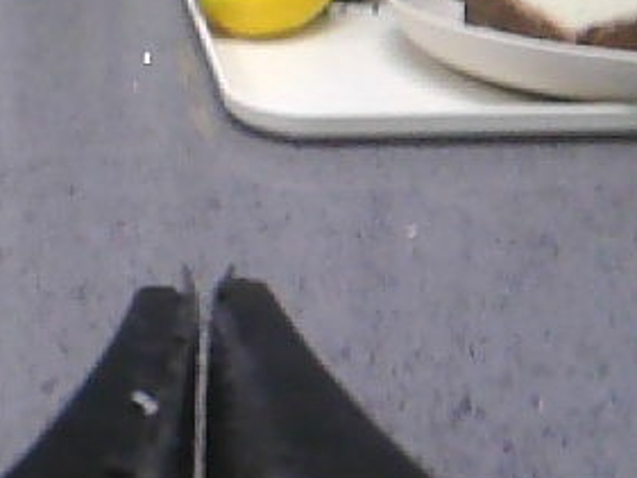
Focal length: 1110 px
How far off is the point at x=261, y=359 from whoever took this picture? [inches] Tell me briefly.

From the viewpoint of this photo, the point at x=261, y=359 is 4.0 inches away.

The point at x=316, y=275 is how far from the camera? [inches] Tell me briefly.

From the viewpoint of this photo, the point at x=316, y=275 is 13.2 inches away.

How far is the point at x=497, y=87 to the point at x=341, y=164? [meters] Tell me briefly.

The Euclidean distance from the point at x=497, y=87 to the point at x=341, y=164 measures 0.115 meters.

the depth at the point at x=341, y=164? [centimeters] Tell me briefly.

The camera is separated from the point at x=341, y=164 by 41.3 centimeters.

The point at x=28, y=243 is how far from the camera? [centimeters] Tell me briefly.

The z-distance from the camera to the point at x=28, y=243 is 34.0 centimeters.

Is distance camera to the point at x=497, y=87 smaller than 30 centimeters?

nope

